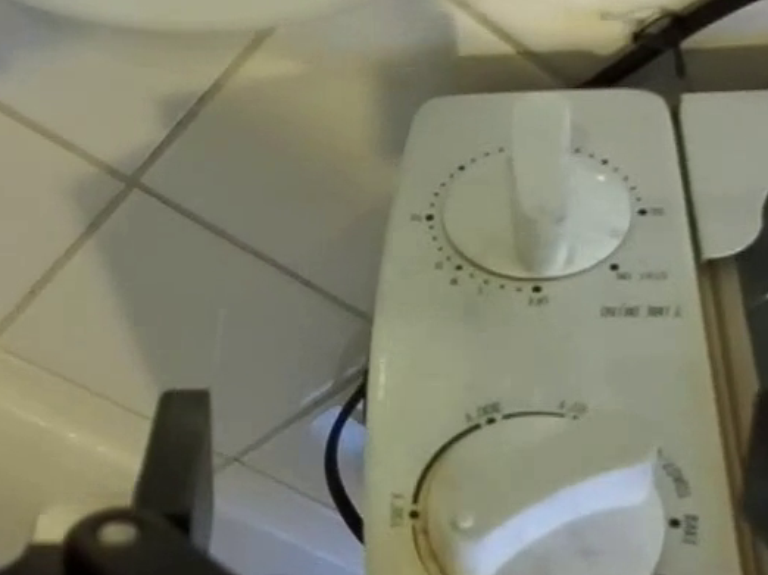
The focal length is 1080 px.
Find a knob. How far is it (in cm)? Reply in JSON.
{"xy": [540, 499], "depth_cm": 18.0}
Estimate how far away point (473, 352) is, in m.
0.216
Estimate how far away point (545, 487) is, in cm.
18.2
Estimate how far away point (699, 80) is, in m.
0.281
